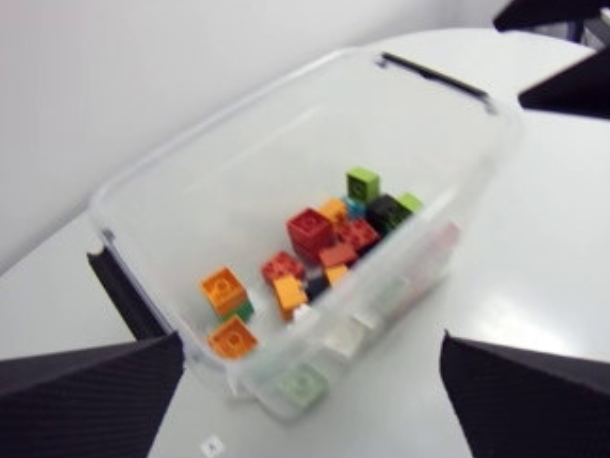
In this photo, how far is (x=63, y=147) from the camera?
48.2 cm

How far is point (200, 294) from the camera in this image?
1.233ft

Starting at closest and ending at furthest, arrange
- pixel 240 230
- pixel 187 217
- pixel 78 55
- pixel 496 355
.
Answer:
1. pixel 496 355
2. pixel 187 217
3. pixel 240 230
4. pixel 78 55

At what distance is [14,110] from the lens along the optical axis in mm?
407

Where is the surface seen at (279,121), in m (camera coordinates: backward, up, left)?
(-0.357, 0.092, 0.022)

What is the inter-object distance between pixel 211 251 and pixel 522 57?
0.70 metres

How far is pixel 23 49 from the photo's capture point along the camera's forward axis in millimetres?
378

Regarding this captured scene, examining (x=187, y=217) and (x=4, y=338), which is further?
(x=4, y=338)

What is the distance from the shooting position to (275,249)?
16.93 inches

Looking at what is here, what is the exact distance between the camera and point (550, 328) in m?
0.35

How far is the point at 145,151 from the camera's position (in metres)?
0.58

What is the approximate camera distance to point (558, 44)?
743 millimetres

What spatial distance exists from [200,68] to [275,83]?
285 millimetres

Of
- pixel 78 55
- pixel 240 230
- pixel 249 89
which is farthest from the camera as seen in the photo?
pixel 249 89

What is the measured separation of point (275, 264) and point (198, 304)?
3.29 inches

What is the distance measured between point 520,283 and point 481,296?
48 millimetres

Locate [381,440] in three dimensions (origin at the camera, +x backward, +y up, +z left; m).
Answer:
(-0.311, -0.170, -0.061)

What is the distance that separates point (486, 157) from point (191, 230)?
234 mm

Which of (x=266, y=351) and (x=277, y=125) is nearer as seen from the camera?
(x=266, y=351)

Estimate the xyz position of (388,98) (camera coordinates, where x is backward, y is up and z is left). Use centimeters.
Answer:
(-37.9, 12.1, -7.8)

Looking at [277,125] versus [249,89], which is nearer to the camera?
[277,125]

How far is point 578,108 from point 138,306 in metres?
0.26

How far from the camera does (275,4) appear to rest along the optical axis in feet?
1.96
